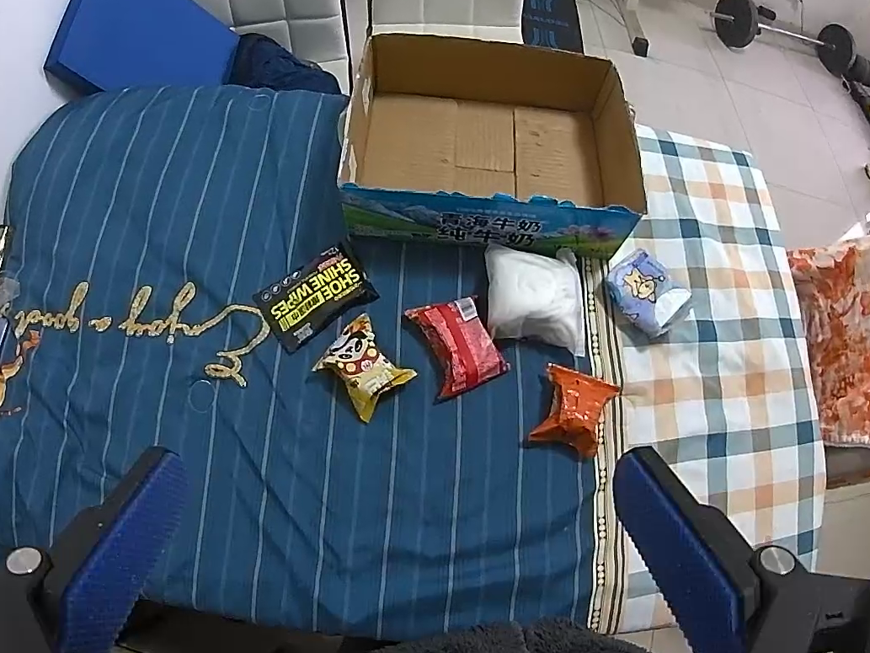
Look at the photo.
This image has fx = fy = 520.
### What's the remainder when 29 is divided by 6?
The remainder is 5.

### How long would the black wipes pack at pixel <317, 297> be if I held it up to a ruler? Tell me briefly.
Best guess, 12.6 centimeters.

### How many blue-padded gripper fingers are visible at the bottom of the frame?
There are two blue-padded gripper fingers.

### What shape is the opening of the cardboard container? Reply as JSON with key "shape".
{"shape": "rectangular"}

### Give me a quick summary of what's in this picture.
An open cardboard carton and several small packets sit on a blue striped and checkered fabric surface, with two gripper fingers in the foreground.

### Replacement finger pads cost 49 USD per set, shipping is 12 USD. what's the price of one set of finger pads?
49 USD per set

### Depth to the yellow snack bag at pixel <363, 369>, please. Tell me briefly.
51.5 centimeters, roughly.

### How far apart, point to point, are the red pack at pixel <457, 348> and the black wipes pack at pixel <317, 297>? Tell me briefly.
~16.7 centimeters

